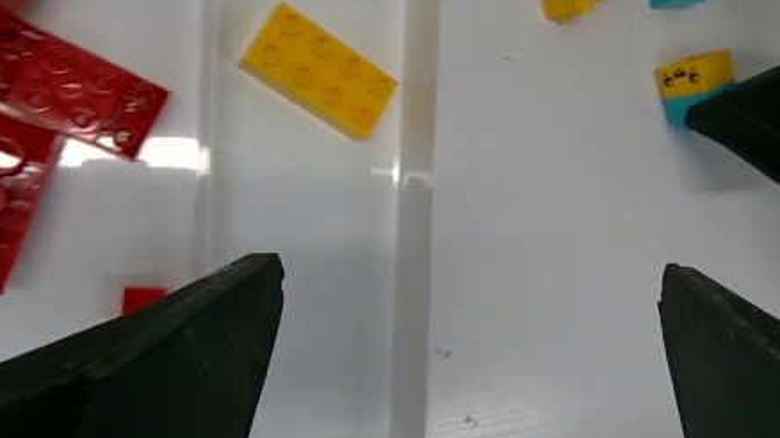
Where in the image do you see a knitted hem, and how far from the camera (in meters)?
No knitted hem in view
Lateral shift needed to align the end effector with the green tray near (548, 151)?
Not in this picture
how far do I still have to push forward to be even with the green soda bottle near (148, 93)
No green soda bottle visible
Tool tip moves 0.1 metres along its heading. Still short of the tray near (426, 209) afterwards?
Yes
